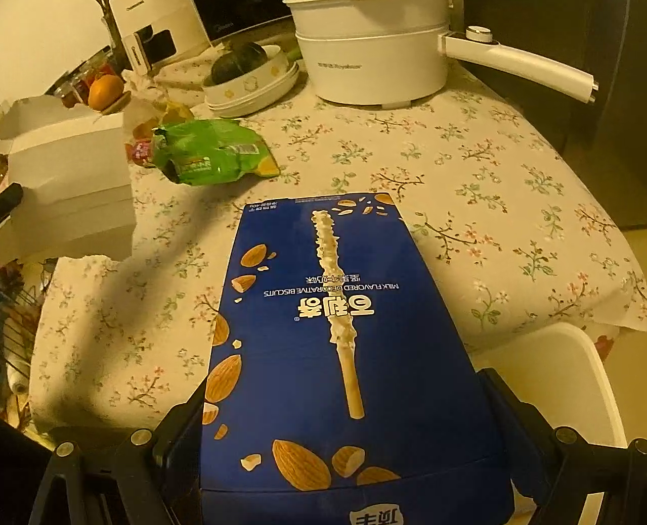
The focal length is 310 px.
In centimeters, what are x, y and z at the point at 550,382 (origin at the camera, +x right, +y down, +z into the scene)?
(22.5, 11.7, 23.2)

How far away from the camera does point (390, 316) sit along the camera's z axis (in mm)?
111

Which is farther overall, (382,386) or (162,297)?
(162,297)

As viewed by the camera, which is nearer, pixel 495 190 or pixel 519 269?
pixel 519 269

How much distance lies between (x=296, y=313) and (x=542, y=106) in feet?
2.017

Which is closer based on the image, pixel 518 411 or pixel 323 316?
pixel 518 411

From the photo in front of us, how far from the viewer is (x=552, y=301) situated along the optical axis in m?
0.195

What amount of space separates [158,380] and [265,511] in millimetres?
233

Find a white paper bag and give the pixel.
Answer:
(69, 173)

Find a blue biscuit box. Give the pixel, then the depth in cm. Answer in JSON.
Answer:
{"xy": [342, 335], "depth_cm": 10.5}

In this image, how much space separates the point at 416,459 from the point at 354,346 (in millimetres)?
43

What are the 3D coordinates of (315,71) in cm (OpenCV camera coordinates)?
(-1.8, -27.3, 38.5)

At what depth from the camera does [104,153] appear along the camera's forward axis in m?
0.211

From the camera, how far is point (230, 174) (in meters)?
0.326

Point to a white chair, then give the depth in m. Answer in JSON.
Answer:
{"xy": [565, 385], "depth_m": 0.231}

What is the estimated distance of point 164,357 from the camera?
0.836 ft

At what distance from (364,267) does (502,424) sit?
0.083 metres

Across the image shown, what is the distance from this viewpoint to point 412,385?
8.8 cm

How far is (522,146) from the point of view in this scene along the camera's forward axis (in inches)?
11.87

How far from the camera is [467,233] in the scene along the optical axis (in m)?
0.251
